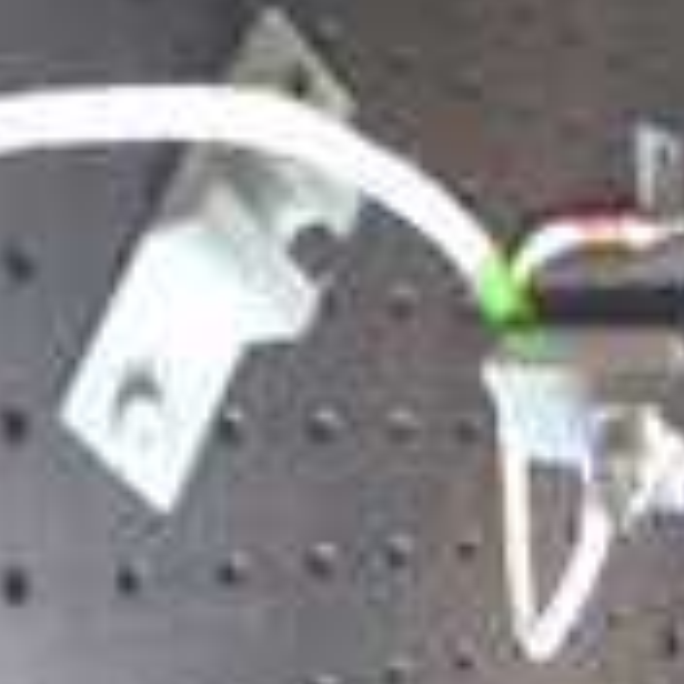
What is the distance between the spot at (128, 400) and the spot at (260, 408), measured point to point?
A) 0.048 m B) 0.034 m
B
Which is farther from the spot the photo was taken from, the spot at (260, 408) or the spot at (454, 136)?
A) the spot at (260, 408) B) the spot at (454, 136)
B
For the spot at (384, 361) and the spot at (50, 524), which is farther from the camera?
A) the spot at (384, 361) B) the spot at (50, 524)
A
Given the spot at (128, 400) and the spot at (485, 431), return the one closer to the camera.
A) the spot at (485, 431) B) the spot at (128, 400)
B
Where along the depth axis is the spot at (112, 540), counting from the camera?
A) 0.098 m B) 0.486 m C) 0.285 m D) 0.167 m
D
